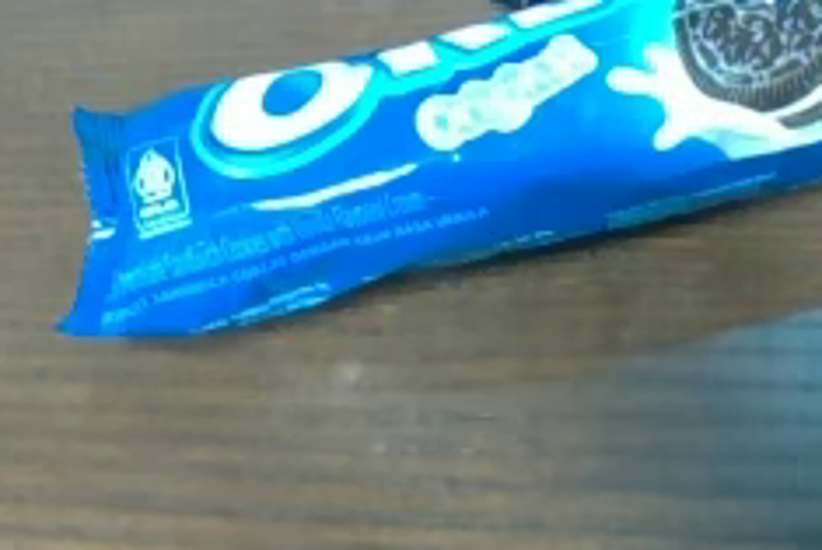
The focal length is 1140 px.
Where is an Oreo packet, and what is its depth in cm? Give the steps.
Position in the image: (687, 92)
Edges: (529, 9), (581, 234)
Span in the image = sqrt((581 - 529)**2 + (234 - 9)**2) = 231 px
Real span ~ 4.0 cm
Distance from the camera = focal length * real span / span in the image = 1140 * 4.0 / 231 = 19.7 cm
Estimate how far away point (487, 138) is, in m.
0.192
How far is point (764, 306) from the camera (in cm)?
21.5
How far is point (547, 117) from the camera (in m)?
0.192
